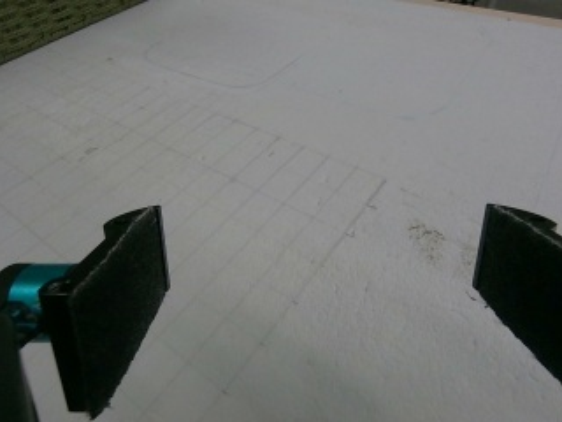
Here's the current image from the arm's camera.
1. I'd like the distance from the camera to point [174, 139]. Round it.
about 10 in
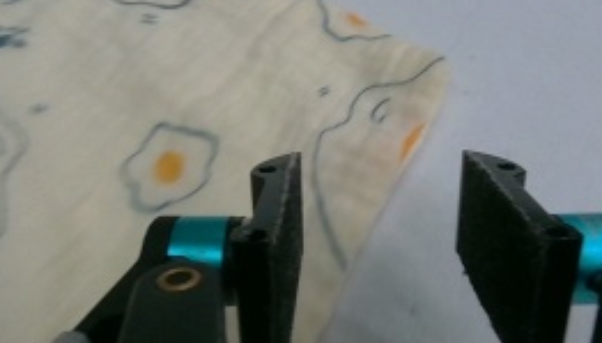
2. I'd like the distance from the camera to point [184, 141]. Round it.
about 6 in
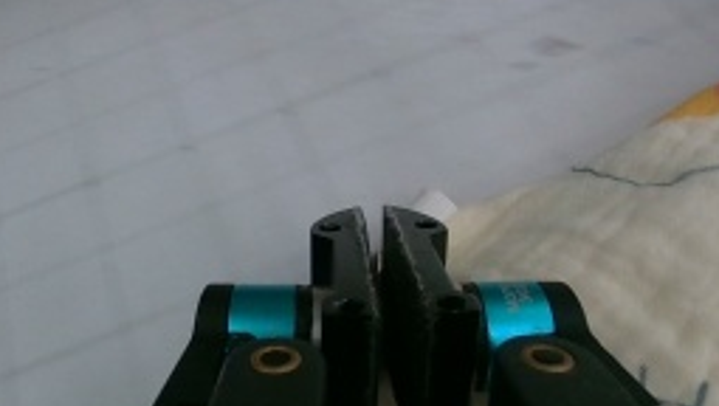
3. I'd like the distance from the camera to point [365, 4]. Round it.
about 7 in
